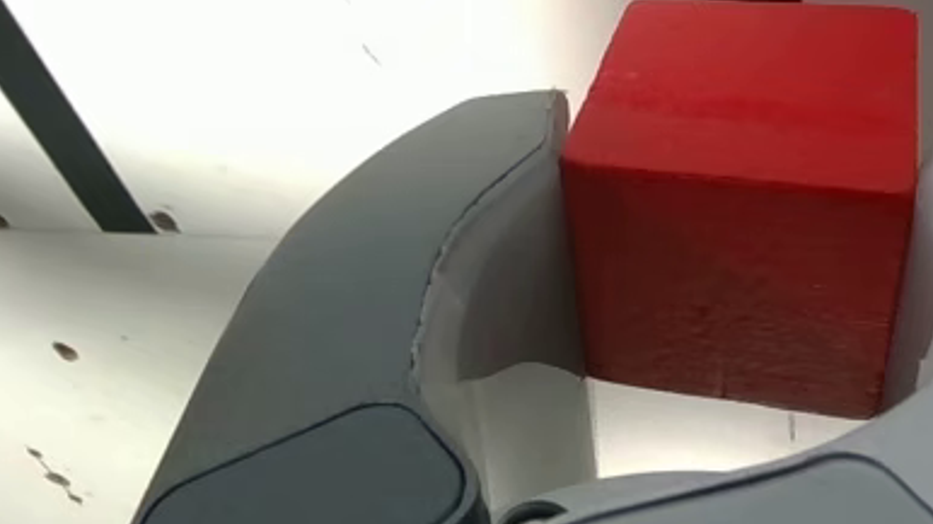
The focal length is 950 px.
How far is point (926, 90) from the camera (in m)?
0.188
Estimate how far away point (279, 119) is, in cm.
23.4
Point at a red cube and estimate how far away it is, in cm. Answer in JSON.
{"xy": [738, 162], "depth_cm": 10.5}
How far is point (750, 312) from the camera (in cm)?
11.4
